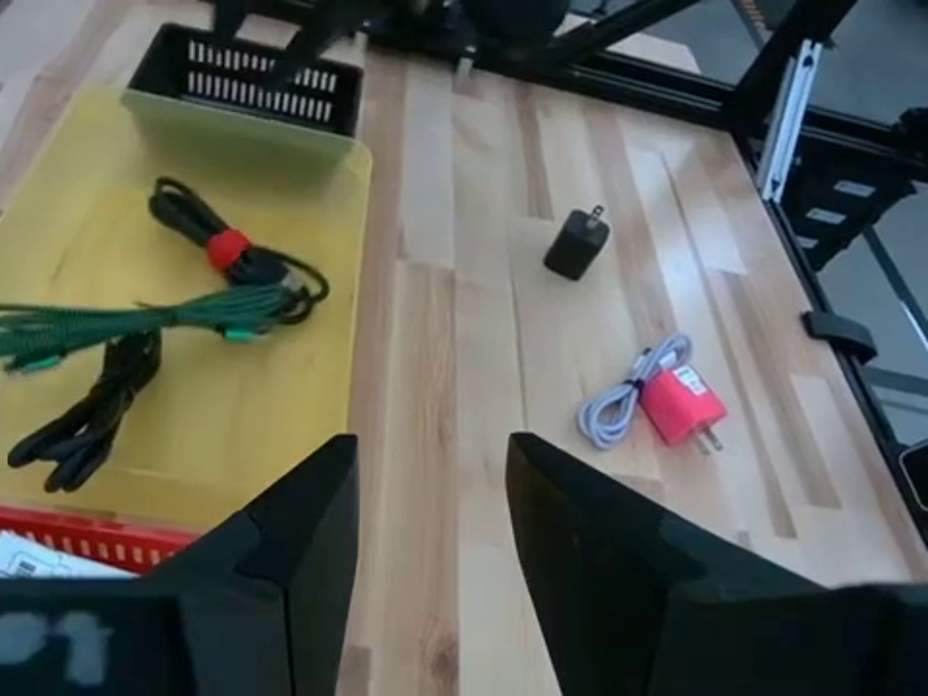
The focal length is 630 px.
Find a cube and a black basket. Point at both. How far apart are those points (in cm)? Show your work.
Cube: pixel (577, 244), depth ≈ 45.7 cm
Black basket: pixel (244, 87), depth ≈ 49.7 cm
Gap in the image plane ≈ 28.4 cm
Depth gap = 49.7 - 45.7 = 4.0 cm
Distance = √(gap in the image plane² + depth gap²) = √(28.4² + 4.0²) = 28.7 cm
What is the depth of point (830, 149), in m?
0.684
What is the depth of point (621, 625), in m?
0.067
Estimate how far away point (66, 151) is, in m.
0.382
